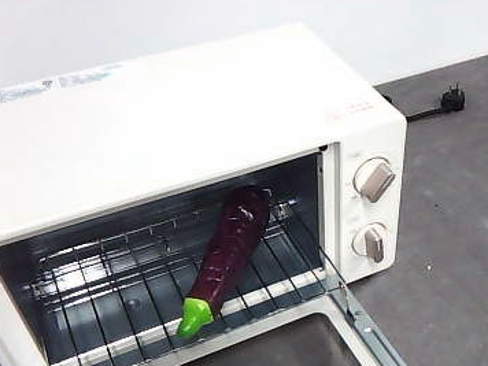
Check this for me: is the eggplant at (225, 261) wider than 2 centimetres? Answer yes or no.
Answer:
yes
From the camera's view, to reach the eggplant at (225, 261), which way must the oven at (147, 103) travel horizontally?
Answer:
right
The eggplant at (225, 261) won't move. To reach it, does the oven at (147, 103) go up or down in the image?
Answer:
down
